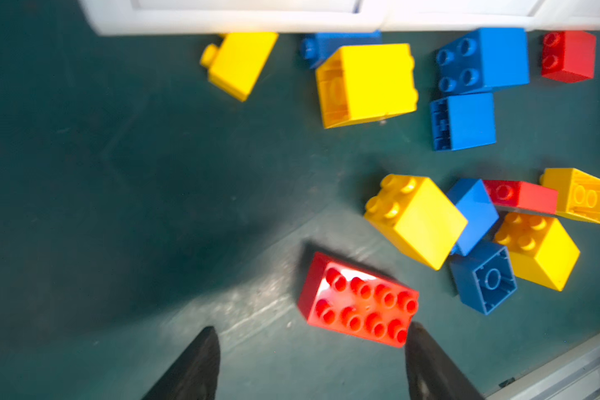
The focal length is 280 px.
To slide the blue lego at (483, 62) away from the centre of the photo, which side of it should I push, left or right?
left
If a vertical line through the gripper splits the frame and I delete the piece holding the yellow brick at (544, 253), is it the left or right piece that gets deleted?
right
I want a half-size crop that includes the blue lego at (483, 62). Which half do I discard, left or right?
left
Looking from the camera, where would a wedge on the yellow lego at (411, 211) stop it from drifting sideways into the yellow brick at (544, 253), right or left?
right
